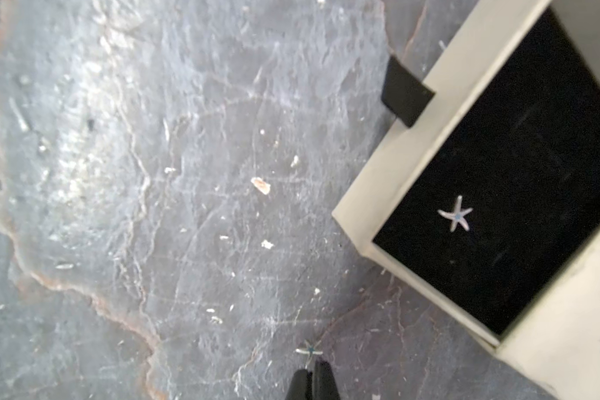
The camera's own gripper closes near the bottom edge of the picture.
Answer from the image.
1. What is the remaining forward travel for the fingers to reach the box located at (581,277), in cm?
The box: 0.5 centimeters.
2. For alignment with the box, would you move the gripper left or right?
Confirmed: right.
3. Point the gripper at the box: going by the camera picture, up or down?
Up, in the image.
